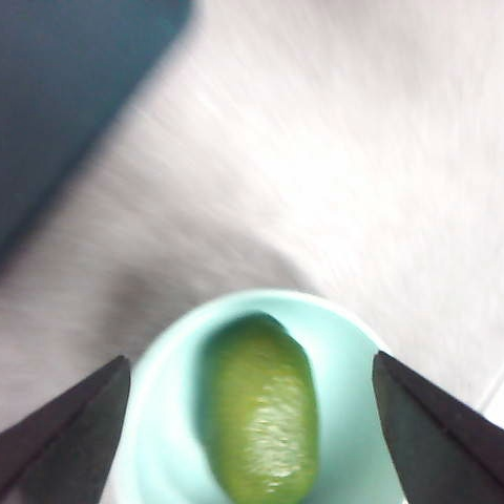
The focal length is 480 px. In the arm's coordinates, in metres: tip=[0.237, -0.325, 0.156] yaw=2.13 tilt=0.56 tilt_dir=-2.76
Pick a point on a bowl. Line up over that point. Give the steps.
Bowl: pixel (174, 471)
Where the gripper would land: (233, 357)
Offset right in the image ≈ -0.025 m
Offset up in the image ≈ -0.054 m
Image right, in the arm's axes = (cos(yaw), sin(yaw)) = (cos(2.13), sin(2.13)) = (-0.531, 0.848)
Image up, in the arm's axes = (-sin(yaw), cos(yaw)) = (-0.848, -0.531)
Move = offset right × image right + offset up × image up = -0.025 × (-0.531, 0.848) + (-0.054) × (-0.848, -0.531) = (0.059, 0.007) m
Goal = tip + move = (0.237, -0.325) + (0.059, 0.007) = (0.296, -0.318) m
Length of the move = √(0.059² + 0.007²) = 0.059 m
Lined up already (within 0.02 m)? 0.059 ≥ 0.02, so no
